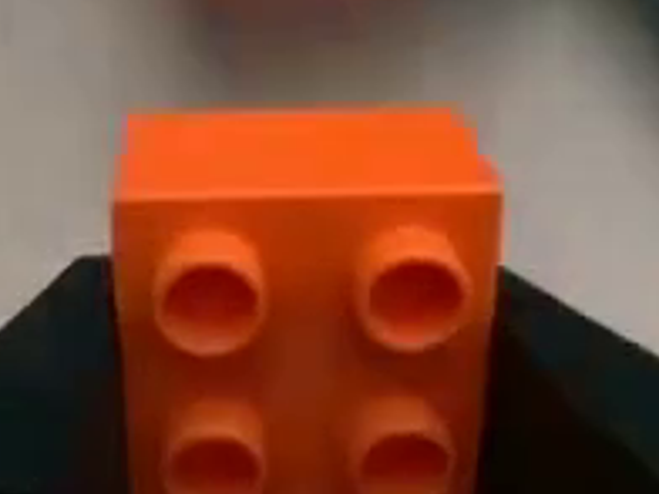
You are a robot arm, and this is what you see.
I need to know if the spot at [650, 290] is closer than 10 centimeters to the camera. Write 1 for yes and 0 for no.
0
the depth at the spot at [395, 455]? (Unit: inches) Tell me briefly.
The depth of the spot at [395, 455] is 3.8 inches.
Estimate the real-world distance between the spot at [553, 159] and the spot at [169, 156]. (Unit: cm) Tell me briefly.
The Euclidean distance from the spot at [553, 159] to the spot at [169, 156] measures 23.3 centimeters.
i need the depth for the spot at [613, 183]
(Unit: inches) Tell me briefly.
The z-distance from the camera to the spot at [613, 183] is 12.3 inches.
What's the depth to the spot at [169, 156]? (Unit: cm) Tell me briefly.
From the viewpoint of this photo, the spot at [169, 156] is 9.6 centimeters away.
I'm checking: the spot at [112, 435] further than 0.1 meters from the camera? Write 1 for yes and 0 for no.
0
